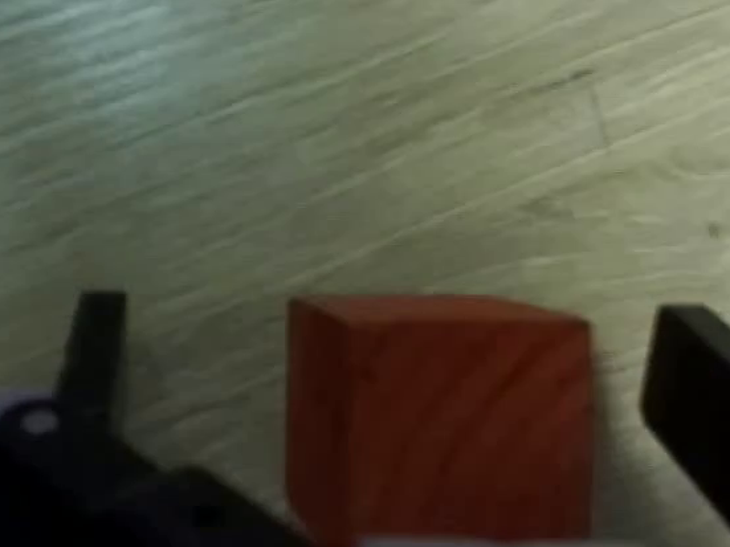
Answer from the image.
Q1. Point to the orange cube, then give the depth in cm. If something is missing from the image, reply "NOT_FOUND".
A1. <456, 421>, 15.0 centimetres

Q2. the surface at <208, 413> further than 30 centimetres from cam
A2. no

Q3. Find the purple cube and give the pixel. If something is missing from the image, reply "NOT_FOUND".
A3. NOT_FOUND

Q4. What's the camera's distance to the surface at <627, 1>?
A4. around 19.6 centimetres

